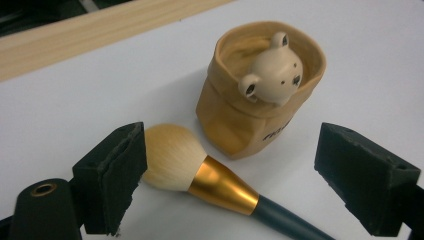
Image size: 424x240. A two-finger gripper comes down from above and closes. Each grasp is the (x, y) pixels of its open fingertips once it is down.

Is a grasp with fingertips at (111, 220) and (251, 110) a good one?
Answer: No

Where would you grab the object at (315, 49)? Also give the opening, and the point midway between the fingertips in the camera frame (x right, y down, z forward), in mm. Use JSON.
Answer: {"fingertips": [[211, 40], [310, 101]], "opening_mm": 72, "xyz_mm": [28, -31, 132]}

